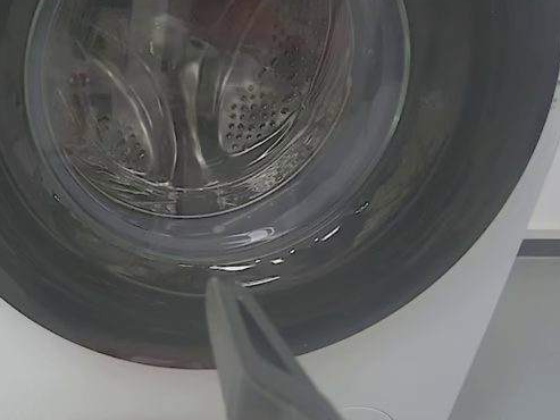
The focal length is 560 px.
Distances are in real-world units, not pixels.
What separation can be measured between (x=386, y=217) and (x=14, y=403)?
1.376ft

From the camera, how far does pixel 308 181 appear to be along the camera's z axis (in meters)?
0.556

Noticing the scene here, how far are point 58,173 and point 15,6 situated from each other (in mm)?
145

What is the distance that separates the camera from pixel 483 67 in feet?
1.546

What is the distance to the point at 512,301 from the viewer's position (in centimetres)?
120.9

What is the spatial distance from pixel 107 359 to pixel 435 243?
1.063 ft

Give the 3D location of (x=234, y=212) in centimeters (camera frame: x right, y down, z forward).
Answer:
(-4.5, 0.2, 55.4)

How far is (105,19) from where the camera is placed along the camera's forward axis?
17.65 inches

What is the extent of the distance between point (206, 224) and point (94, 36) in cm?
20.3

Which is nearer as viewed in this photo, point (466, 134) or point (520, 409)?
point (466, 134)

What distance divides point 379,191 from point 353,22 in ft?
0.456

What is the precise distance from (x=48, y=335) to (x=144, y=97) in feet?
0.825

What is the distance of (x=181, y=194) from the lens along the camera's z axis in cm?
53.6

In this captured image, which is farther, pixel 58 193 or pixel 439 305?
pixel 439 305

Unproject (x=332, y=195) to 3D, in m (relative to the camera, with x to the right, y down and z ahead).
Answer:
(0.044, -0.013, 0.546)

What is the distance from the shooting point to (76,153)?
0.492 meters

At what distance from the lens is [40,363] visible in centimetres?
52.6

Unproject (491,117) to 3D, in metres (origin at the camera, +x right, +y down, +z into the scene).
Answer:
(0.154, -0.069, 0.486)

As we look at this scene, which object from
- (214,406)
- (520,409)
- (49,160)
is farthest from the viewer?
(520,409)

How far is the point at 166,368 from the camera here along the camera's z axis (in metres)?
0.519

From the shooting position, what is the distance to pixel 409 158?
0.502m

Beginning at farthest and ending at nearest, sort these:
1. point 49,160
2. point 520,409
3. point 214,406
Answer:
point 520,409
point 214,406
point 49,160

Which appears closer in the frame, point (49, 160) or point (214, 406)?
point (49, 160)
